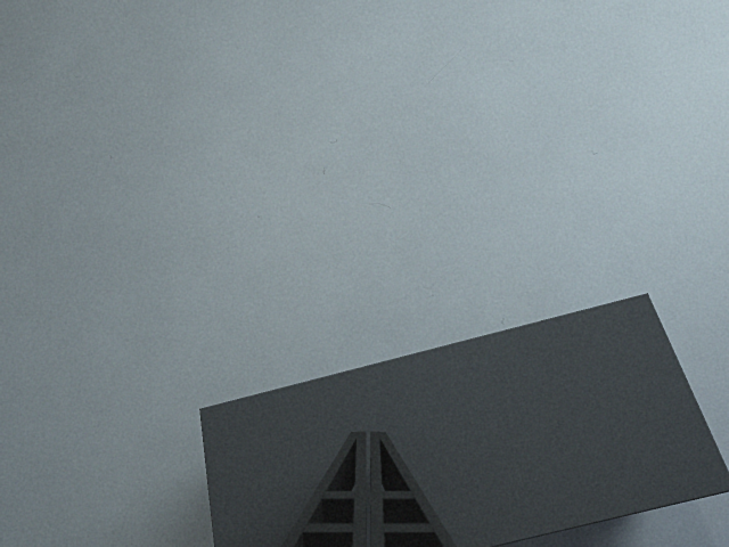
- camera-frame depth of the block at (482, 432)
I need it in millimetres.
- 119 mm
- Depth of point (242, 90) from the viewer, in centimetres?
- 22.8 cm
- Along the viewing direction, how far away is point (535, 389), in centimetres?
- 12.1 cm
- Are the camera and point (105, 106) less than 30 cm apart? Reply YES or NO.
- YES
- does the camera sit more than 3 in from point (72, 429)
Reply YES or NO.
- YES
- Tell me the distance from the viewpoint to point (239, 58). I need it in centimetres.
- 23.4 cm
